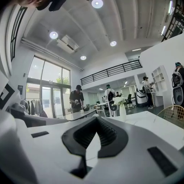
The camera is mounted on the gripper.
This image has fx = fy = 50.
Now find how far the point at <52, 89> is from the slim white vase located at <122, 110>.
14.5 ft.
Please determine how far apart the point at <142, 63> and the point at <73, 55> are.
20.5 ft.
What's the depth of the point at <52, 89> in this frame?
11.6 ft.
